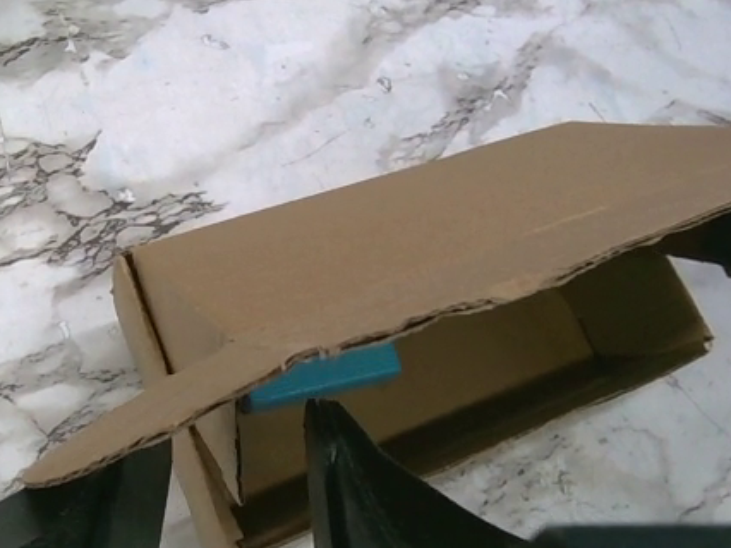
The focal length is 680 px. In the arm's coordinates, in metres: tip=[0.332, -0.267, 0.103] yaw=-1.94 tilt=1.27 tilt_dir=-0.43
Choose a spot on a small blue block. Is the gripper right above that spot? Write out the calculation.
Small blue block: at (373, 365)
Where the gripper would land: (237, 415)
Error right in the picture ≈ 0.055 m
Error up in the picture ≈ 0.037 m
Picture right, in the arm's axes = (cos(yaw), sin(yaw)) = (cos(-1.94), sin(-1.94)) = (-0.361, -0.933)
Picture up, in the arm's axes = (-sin(yaw), cos(yaw)) = (0.933, -0.361)
Move = error right × picture right + error up × picture up = 0.055 × (-0.361, -0.933) + 0.037 × (0.933, -0.361) = (0.015, -0.065) m
New position = tip + move = (0.332, -0.267) + (0.015, -0.065) = (0.347, -0.332) m
Length of the move = √(0.015² + (-0.065)²) = 0.067 m
Lined up (within 0.02 m)? 0.067 ≥ 0.02, so no
